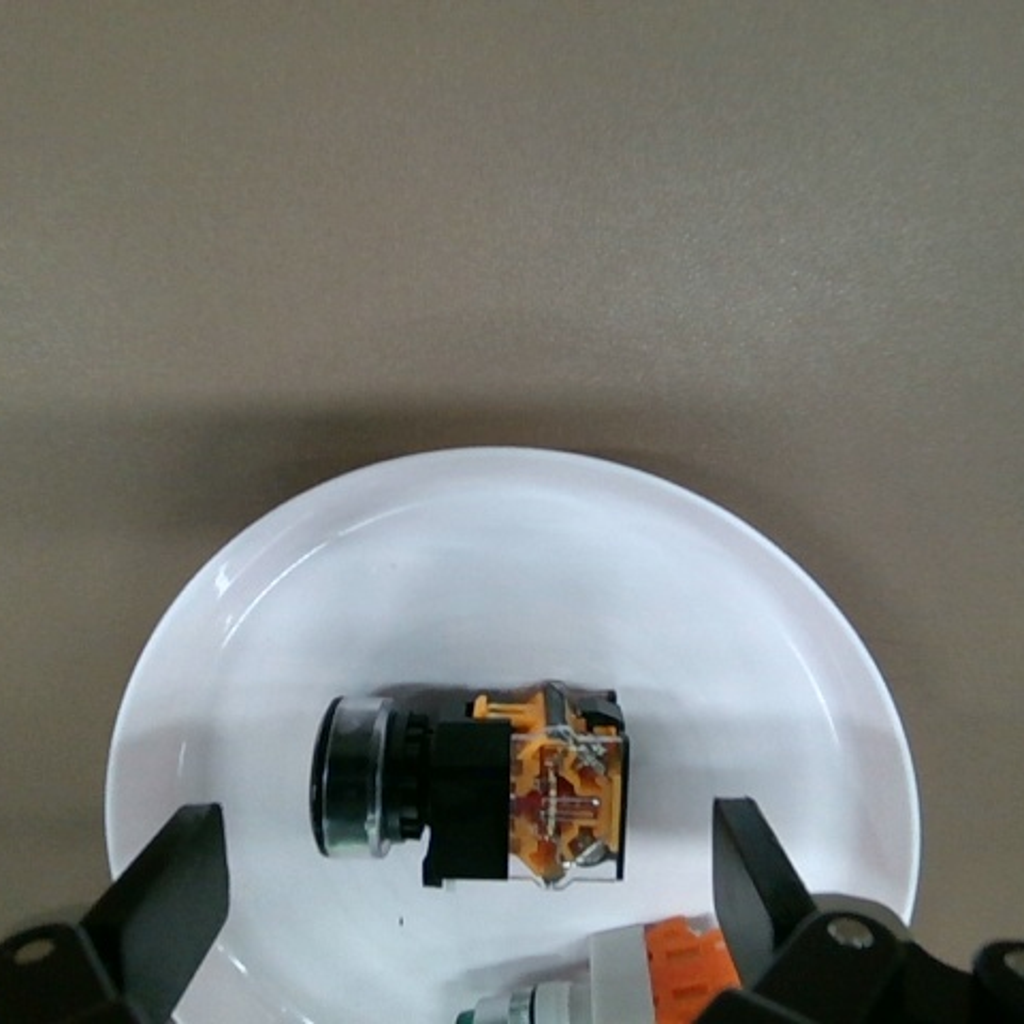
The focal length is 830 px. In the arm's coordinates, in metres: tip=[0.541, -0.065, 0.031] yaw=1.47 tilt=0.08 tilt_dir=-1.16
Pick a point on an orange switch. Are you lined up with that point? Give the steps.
Orange switch: pixel (476, 786)
Where the gripper would land: (474, 794)
Gap right in the image ≈ 0.001 m
Gap up in the image ≈ 0.001 m
Image right, in the arm's axes = (cos(yaw), sin(yaw)) = (cos(1.47), sin(1.47)) = (0.101, 0.995)
Image up, in the arm's axes = (-sin(yaw), cos(yaw)) = (-0.995, 0.101)
Move = gap right × image right + gap up × image up = 0.001 × (0.101, 0.995) + 0.001 × (-0.995, 0.101) = (-0.001, 0.001) m
Target = tip + move = (0.541, -0.065) + (-0.001, 0.001) = (0.540, -0.064) m
Length of the move = √((-0.001)² + 0.001²) = 0.001 m
Lined up (within 0.02 m)? 0.001 < 0.02, so yes
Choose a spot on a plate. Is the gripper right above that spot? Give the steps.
Plate: pixel (476, 534)
Where the gripper would land: (474, 794)
Gap right in the image ≈ -0.001 m
Gap up in the image ≈ 0.051 m
Image right, in the arm's axes = (cos(yaw), sin(yaw)) = (cos(1.47), sin(1.47)) = (0.101, 0.995)
Image up, in the arm's axes = (-sin(yaw), cos(yaw)) = (-0.995, 0.101)
Move = gap right × image right + gap up × image up = -0.001 × (0.101, 0.995) + 0.051 × (-0.995, 0.101) = (-0.051, 0.004) m
Target = tip + move = (0.541, -0.065) + (-0.051, 0.004) = (0.490, -0.061) m
Length of the move = √((-0.051)² + 0.004²) = 0.051 m
Lined up (within 0.02 m)? 0.051 ≥ 0.02, so no
